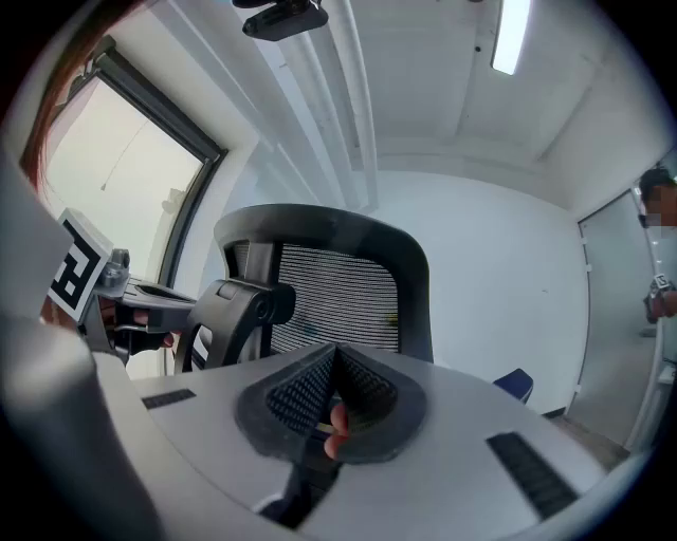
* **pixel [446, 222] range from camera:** 1.307 m.
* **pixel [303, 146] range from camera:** 0.788 m.
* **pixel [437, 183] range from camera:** 1.426 m.
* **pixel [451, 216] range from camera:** 1.309 m.
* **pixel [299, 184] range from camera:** 1.056 m.
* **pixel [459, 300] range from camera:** 1.121 m.
